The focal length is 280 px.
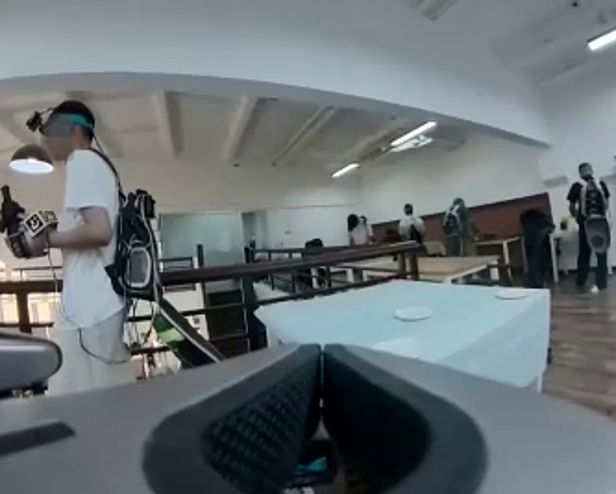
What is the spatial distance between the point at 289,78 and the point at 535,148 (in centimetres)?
452.6

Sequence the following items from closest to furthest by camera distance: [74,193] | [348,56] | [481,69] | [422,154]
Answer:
[74,193] → [348,56] → [481,69] → [422,154]

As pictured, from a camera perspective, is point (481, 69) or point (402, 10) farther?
point (481, 69)

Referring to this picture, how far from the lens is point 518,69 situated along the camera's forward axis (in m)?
2.969

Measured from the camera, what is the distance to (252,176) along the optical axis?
6.461 m

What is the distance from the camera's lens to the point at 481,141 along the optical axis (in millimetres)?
4574

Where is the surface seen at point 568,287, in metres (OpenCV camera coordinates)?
(3.460, 0.680, 2.891)

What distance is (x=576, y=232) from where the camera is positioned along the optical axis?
10.481 feet

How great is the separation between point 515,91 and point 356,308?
12.882 feet

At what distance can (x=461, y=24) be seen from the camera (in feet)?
7.911

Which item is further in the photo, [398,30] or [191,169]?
[191,169]

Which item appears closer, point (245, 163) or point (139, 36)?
point (139, 36)

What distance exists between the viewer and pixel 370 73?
6.340 ft

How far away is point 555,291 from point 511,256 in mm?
1584

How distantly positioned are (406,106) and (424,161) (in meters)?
4.242

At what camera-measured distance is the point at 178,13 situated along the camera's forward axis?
135.4cm

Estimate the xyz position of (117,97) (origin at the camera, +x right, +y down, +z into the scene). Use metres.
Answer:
(-3.253, -2.390, 3.735)

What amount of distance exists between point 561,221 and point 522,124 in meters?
1.814

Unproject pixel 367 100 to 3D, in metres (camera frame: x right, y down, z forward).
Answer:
(0.464, -1.140, 1.953)

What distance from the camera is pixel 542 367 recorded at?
94.4 cm

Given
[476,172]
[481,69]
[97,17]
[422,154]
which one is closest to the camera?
[97,17]

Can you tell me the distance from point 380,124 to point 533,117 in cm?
299.9

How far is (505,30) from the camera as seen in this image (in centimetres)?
238.3
